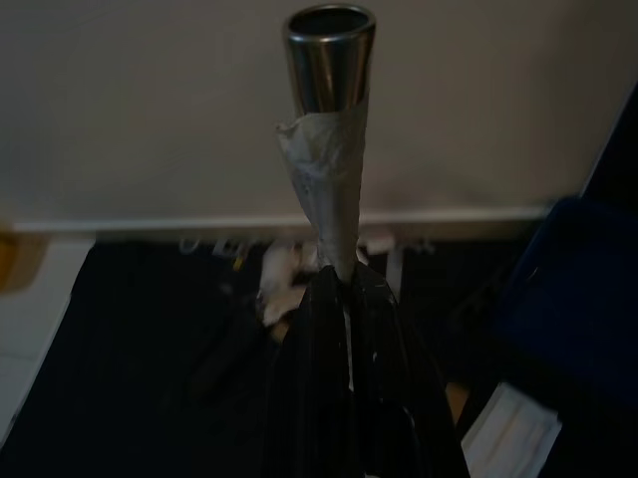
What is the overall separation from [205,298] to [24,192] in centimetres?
45.9

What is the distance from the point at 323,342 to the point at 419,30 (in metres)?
0.410

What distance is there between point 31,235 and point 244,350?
29.31 inches

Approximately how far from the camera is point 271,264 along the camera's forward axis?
792 mm

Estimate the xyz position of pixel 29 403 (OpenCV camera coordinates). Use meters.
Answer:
(-0.647, 0.363, 0.878)

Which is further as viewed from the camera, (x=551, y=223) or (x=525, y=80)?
(x=551, y=223)

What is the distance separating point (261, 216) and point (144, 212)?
27.3 cm

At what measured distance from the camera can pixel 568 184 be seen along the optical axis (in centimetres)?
58.6

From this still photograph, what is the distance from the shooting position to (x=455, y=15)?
37.9 cm

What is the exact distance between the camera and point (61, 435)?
82.2 centimetres

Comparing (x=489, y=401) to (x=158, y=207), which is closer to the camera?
(x=489, y=401)

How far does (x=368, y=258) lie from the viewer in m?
0.790

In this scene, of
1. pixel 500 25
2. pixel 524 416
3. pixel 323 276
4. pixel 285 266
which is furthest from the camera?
pixel 285 266

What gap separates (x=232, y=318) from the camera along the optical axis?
810mm

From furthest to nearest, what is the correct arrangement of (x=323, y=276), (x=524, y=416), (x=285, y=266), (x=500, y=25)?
(x=285, y=266) → (x=524, y=416) → (x=500, y=25) → (x=323, y=276)

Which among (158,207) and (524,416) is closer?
(524,416)

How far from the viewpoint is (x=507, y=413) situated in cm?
60.6

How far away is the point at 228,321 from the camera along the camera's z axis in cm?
81.3

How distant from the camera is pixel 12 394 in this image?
90.2 cm

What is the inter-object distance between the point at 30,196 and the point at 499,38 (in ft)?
3.145

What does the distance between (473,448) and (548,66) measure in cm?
53.3

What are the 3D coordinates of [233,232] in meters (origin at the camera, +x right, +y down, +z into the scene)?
(-0.186, -0.018, 0.862)

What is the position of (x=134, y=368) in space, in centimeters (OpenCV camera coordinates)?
(-39.2, 27.0, 83.5)
